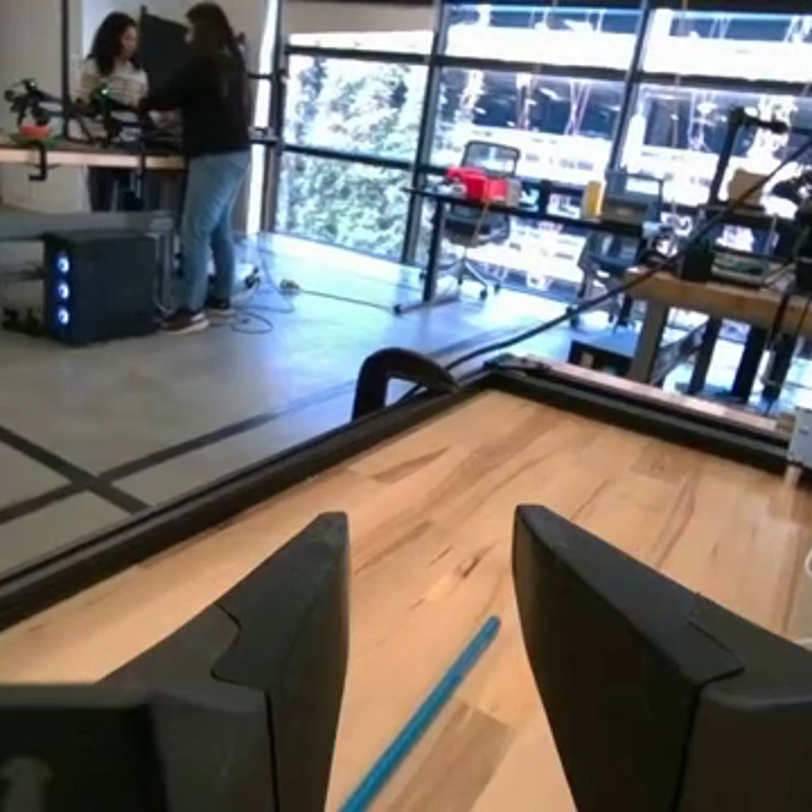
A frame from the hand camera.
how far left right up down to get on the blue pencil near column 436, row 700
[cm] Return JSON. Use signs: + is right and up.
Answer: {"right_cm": 2.5, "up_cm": -19.0}
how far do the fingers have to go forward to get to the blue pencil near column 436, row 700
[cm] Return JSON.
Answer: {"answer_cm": 18.3}
